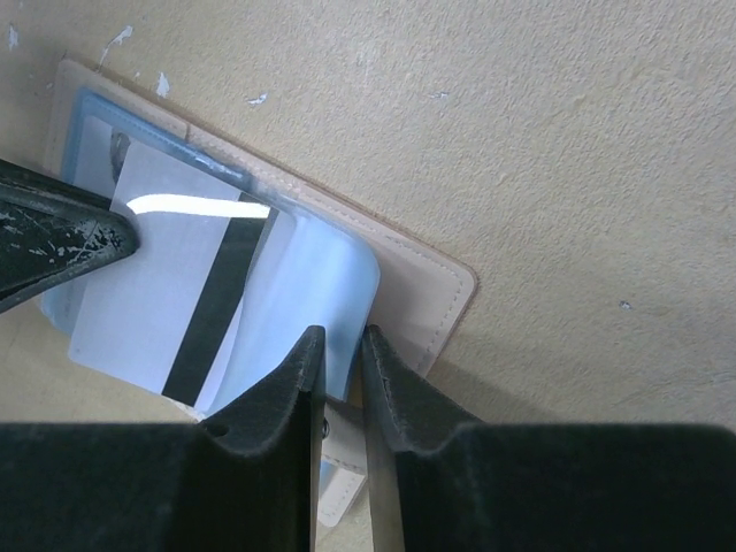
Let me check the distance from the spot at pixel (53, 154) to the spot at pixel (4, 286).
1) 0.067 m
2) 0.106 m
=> 1) 0.067 m
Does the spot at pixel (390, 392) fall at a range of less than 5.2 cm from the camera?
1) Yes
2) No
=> 2) No
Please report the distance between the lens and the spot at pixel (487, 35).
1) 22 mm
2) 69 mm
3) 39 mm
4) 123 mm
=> 4) 123 mm
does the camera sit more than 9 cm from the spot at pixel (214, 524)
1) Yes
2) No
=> 2) No
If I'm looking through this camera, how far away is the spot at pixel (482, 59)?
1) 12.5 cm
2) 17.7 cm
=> 1) 12.5 cm
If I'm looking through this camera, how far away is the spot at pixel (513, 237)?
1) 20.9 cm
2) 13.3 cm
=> 2) 13.3 cm
